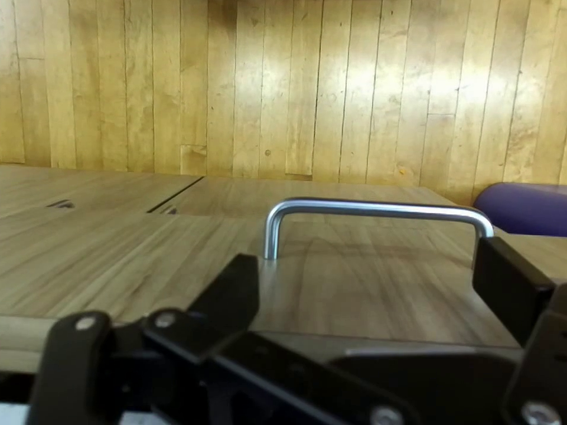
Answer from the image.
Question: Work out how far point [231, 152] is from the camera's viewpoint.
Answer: 36.4 inches

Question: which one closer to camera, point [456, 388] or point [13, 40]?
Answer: Point [456, 388]

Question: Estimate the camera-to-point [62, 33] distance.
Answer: 34.9 inches

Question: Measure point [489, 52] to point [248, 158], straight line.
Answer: 21.1 inches

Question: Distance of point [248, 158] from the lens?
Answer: 36.5 inches

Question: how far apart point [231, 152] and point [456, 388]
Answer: 34.2 inches

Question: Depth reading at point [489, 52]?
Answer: 34.3 inches

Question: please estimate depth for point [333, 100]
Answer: 35.3 inches

